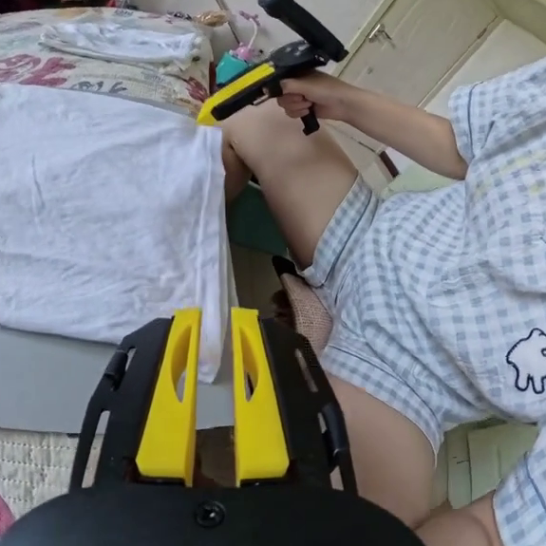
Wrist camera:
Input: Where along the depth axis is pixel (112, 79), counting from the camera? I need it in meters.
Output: Approx. 0.349 meters.
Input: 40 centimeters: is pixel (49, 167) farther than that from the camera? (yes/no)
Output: No.
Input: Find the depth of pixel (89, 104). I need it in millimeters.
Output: Approx. 268 millimeters.
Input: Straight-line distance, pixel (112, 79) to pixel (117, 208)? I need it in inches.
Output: Approx. 13.6 inches.
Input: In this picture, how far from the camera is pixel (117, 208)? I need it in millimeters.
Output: Approx. 216 millimeters.
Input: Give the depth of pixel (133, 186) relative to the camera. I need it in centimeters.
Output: Approx. 23.9 centimeters.
